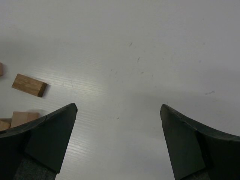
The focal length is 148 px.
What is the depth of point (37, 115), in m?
0.283
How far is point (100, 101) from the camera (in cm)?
28.5
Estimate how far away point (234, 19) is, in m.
0.300
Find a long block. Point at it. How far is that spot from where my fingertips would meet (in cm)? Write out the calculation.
Where the fingertips would meet: at (117, 107), depth ≈ 14.9 cm
Long block: at (29, 84), depth ≈ 28.3 cm
Forward = object depth − fingertip depth = 28.3 − 14.9 = 13.4 cm
Right of the fingertips ≈ -17.6 cm
Down from the fingertips ≈ -2.7 cm
Straight-line distance = √(forward² + right² + down²) = √(13.4² + (-17.6)² + (-2.7)²) = 22.3 cm
